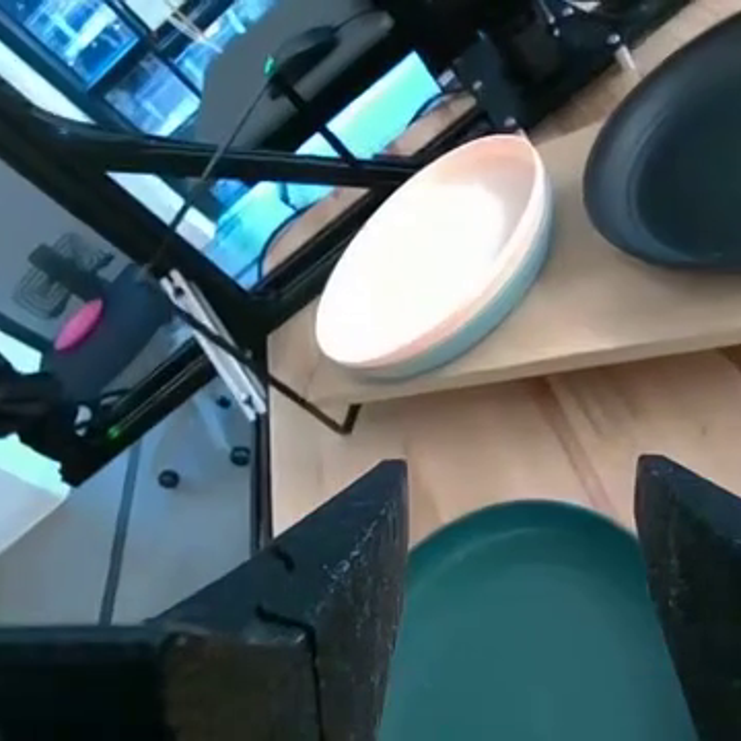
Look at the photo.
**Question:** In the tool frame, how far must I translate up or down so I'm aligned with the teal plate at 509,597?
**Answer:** The gripper should go 16.6 cm down.

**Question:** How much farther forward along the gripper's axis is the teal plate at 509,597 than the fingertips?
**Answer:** Still 17.7 cm.

